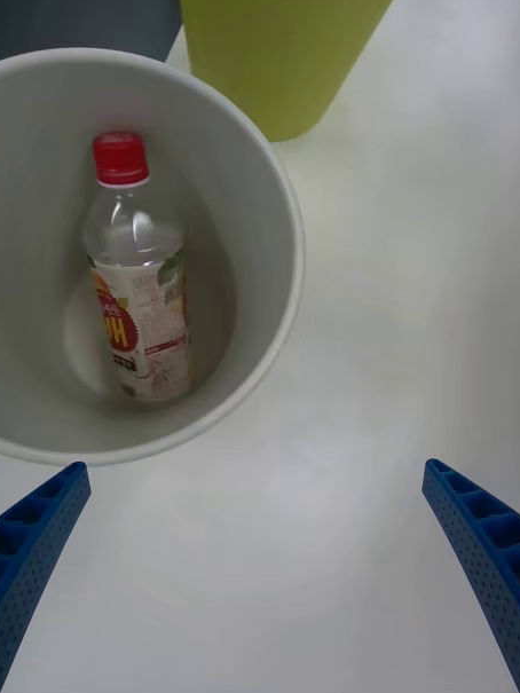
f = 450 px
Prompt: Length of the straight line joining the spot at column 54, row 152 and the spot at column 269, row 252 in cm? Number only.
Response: 14.3

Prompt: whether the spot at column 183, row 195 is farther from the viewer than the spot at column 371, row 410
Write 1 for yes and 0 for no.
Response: 0

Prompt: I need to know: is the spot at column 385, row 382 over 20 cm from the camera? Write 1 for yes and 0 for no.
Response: 1

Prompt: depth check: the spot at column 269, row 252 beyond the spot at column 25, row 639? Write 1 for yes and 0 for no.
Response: 0

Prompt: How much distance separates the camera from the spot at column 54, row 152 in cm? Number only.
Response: 26.9

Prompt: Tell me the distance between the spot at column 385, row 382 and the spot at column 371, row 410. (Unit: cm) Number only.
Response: 3.3

